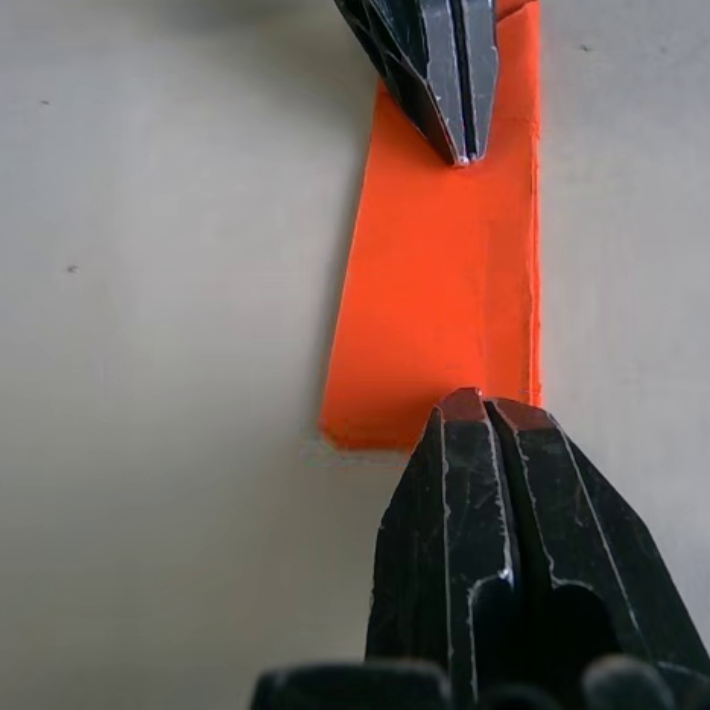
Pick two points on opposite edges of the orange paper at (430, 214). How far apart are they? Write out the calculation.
Actual span ≈ 3.9 cm
Edges: (358, 214), (537, 214)
Span in the image = 537 − 358 = 179 px
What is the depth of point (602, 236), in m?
0.130
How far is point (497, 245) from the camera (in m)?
0.124
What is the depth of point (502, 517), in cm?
6.4
